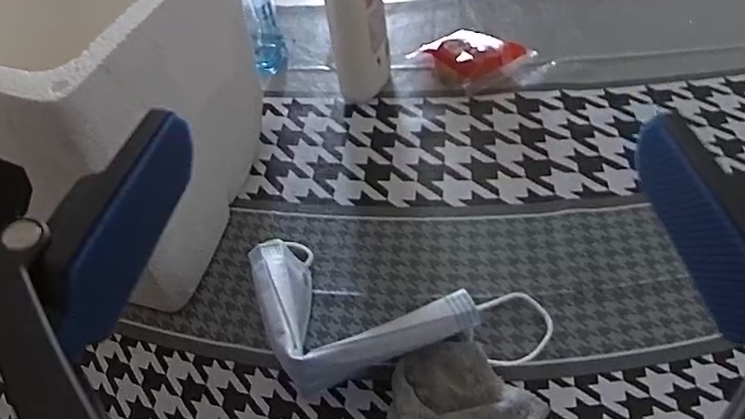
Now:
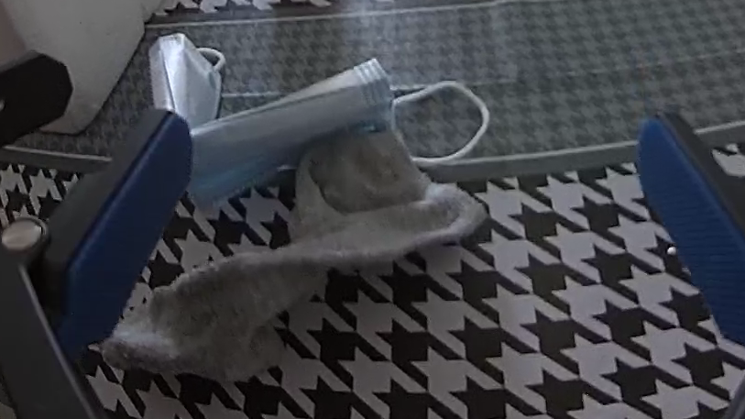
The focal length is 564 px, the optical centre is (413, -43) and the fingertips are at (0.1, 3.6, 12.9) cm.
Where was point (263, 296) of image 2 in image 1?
out of view
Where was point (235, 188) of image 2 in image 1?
[335, 381]
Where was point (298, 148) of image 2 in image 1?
[395, 357]
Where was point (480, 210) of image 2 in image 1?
[545, 407]
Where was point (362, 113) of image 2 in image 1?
[453, 334]
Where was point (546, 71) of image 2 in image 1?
[600, 282]
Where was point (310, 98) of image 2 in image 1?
[410, 327]
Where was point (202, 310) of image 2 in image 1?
out of view
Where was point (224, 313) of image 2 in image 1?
out of view
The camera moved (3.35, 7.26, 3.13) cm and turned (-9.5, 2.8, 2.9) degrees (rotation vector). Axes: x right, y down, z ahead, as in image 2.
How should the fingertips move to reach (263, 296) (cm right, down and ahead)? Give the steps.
Match in image 1: out of view, so can't triangulate
Depth ≈ 12.5 cm
Right of the camera ≈ -4.0 cm
Down from the camera ≈ 9.0 cm
Offset = (right, down, depth) − fingertips = (-4.0, 9.0, 12.5) − (0.1, 3.6, 12.9) = (-4.1, 5.4, -0.4) cm
Between the fingers? no
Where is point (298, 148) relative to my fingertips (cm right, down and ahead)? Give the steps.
Match in image 1: (395, 357)
Lens distortion: too large to triangulate
Depth ≈ 20.3 cm
Right of the camera ≈ -4.4 cm
Down from the camera ≈ 7.3 cm
Offset = (right, down, depth) − fingertips = (-4.4, 7.3, 20.3) − (0.1, 3.6, 12.9) = (-4.5, 3.7, 7.4) cm
Between the fingers? no
